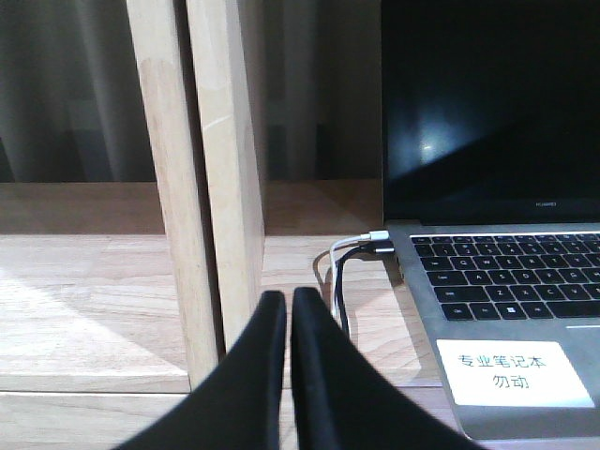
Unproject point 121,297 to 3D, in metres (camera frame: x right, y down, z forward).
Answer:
(-0.134, 0.073, 0.373)

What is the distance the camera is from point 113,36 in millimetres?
585

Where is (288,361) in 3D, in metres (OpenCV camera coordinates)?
(0.000, 0.093, 0.278)

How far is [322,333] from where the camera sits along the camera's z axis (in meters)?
0.092

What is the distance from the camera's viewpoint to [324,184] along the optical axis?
560 mm

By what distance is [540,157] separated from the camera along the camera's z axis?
0.441 m

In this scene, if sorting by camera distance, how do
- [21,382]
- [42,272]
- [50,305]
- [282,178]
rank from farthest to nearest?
1. [282,178]
2. [42,272]
3. [50,305]
4. [21,382]

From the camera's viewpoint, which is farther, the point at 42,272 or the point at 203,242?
the point at 42,272

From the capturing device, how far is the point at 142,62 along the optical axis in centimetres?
21.1

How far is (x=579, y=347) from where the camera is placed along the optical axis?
30.3 cm

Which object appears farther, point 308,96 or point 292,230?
point 308,96

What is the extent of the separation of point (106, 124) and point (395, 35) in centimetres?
41.2

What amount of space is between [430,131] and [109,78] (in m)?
0.420

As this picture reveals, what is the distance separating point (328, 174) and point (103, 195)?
0.294 meters

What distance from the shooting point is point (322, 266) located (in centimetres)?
40.7

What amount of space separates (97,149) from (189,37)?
49.5 centimetres

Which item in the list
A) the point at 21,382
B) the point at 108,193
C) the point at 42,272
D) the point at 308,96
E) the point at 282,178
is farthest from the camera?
the point at 282,178

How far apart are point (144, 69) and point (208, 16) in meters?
0.038

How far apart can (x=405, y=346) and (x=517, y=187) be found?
217 mm

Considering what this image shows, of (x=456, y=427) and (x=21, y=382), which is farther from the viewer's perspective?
(x=21, y=382)

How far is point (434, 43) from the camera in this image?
417 mm

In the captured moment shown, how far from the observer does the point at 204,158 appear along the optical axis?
0.806 ft

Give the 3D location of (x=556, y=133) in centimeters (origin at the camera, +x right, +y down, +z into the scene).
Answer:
(25.3, -6.9, 44.0)
